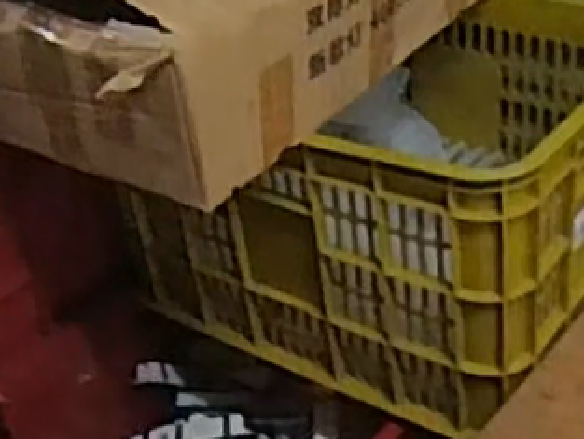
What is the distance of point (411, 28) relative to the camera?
45.25 inches

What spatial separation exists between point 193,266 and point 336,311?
0.687 ft

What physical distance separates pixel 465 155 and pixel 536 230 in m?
0.385

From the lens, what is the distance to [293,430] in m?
1.405

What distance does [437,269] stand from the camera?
103.6cm

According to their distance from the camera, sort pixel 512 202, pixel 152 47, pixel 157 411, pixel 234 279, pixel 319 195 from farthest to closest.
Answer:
pixel 157 411
pixel 234 279
pixel 319 195
pixel 512 202
pixel 152 47

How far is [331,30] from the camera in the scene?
3.303 feet

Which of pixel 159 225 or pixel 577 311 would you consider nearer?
pixel 577 311

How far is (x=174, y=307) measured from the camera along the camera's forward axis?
52.95 inches

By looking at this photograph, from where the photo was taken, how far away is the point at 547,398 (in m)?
1.058

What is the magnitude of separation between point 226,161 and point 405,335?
0.940 feet

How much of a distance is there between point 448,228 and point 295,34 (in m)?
0.217

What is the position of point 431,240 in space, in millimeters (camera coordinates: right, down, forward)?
(125, 18, 1022)

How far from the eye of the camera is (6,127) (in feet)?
3.476

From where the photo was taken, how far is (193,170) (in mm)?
916

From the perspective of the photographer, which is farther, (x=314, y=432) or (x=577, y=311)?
(x=314, y=432)

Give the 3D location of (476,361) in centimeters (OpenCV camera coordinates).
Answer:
(17.0, 13.0, 106.8)

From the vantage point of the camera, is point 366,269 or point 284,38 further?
point 366,269

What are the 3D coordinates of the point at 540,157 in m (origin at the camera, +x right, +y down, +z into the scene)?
(0.212, -0.053, 0.976)

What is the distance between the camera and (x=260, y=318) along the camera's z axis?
1.253 meters

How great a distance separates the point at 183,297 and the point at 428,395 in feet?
1.071

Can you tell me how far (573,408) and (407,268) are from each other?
0.632 feet

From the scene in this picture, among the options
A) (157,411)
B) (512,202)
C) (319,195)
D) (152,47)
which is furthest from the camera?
(157,411)
